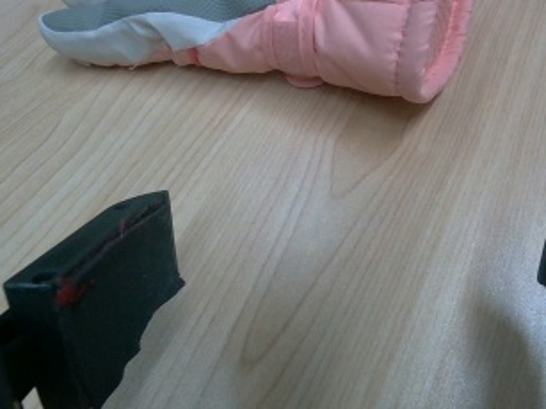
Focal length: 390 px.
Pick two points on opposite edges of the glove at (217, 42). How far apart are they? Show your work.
True span ≈ 18.4 cm
Edges: (48, 42), (463, 42)
Apparent span = 463 - 48 = 415 px
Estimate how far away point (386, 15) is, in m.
0.124
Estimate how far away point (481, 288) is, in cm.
11.0
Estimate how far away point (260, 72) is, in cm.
16.5
